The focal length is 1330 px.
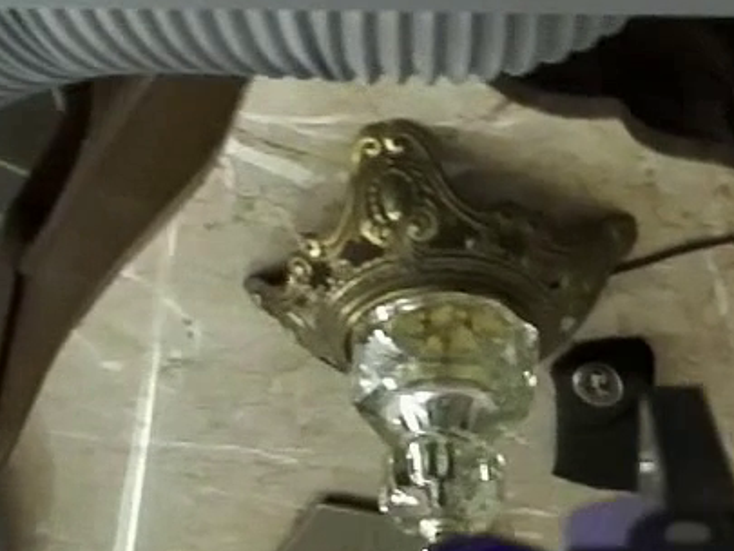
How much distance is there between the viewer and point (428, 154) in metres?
0.753

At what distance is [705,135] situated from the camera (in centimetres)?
77.7

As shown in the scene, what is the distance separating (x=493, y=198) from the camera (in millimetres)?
782

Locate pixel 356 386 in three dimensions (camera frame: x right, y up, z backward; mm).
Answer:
(-5, -65, -774)

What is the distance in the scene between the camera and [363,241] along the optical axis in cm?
76.6

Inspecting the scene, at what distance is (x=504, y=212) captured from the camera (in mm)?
766

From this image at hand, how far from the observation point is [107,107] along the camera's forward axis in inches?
36.69

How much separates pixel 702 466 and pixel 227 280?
2.372ft

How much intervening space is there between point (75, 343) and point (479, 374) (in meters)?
0.310

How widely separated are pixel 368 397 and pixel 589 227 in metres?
0.169

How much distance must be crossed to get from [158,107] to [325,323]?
0.180 metres

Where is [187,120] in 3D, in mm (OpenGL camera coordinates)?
(-106, 93, -817)

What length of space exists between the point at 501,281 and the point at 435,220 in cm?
5.1

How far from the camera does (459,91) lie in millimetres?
712

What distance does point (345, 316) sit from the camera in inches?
30.66

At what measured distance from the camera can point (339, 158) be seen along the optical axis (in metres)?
0.760

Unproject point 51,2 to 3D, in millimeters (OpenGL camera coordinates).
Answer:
(-92, 80, -405)
